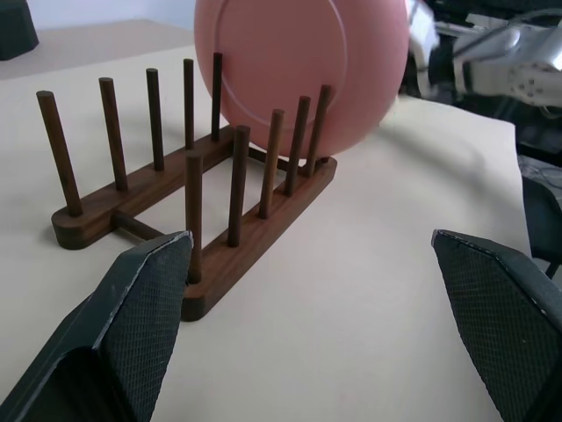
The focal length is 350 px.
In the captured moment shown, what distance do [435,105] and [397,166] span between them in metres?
0.28

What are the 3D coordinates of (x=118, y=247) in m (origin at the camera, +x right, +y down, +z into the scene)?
(-0.104, 0.023, 0.222)

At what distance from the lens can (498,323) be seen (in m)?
0.07

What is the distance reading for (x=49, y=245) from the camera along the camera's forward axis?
214mm

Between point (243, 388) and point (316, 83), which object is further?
point (316, 83)

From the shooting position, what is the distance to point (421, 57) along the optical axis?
1.215 feet

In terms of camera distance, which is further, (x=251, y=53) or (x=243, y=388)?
(x=251, y=53)

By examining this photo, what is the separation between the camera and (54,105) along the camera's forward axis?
0.18m

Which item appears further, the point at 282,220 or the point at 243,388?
the point at 282,220

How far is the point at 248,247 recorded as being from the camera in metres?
0.21

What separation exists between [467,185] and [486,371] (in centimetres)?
33.4

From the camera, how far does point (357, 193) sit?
319 millimetres

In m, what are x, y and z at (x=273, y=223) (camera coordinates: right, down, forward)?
(-0.005, 0.008, 0.240)

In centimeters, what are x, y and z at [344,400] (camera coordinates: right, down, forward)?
(3.0, 8.8, 16.2)

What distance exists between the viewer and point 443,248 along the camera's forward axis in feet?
0.32

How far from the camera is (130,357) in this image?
0.211 ft

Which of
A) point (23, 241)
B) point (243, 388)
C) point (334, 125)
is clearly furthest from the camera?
point (334, 125)

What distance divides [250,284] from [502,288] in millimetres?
159

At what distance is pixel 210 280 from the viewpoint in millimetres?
187

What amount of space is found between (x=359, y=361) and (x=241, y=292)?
0.08 m

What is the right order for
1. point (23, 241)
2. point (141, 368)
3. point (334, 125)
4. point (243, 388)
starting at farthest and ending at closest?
point (334, 125) → point (23, 241) → point (243, 388) → point (141, 368)

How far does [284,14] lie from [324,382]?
0.24 m

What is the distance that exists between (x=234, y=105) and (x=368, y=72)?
0.12 meters
